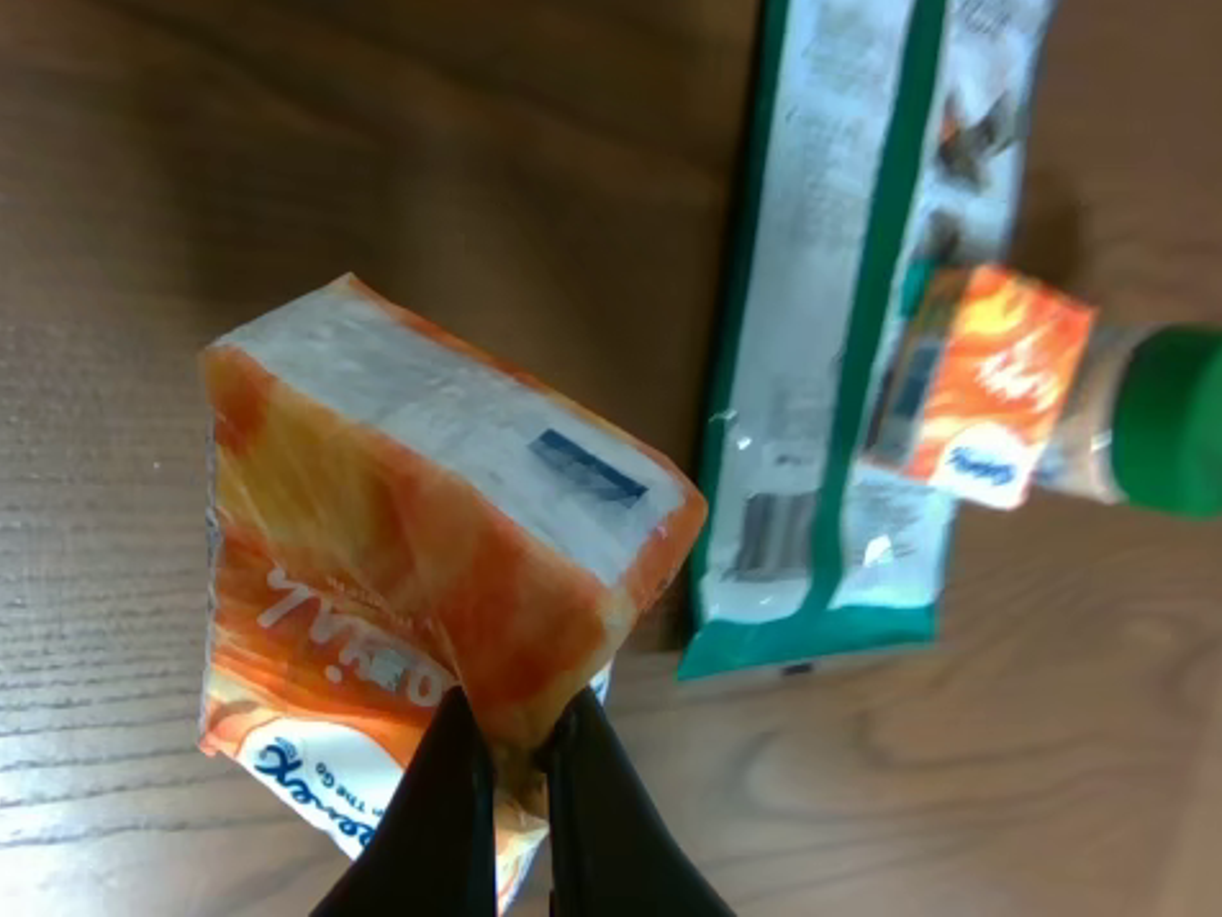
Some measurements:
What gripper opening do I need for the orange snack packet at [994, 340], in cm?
5.8 cm
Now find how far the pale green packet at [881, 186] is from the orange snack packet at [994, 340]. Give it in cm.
6.4 cm
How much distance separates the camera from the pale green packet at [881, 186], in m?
0.274 m
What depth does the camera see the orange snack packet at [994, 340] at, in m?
0.278 m
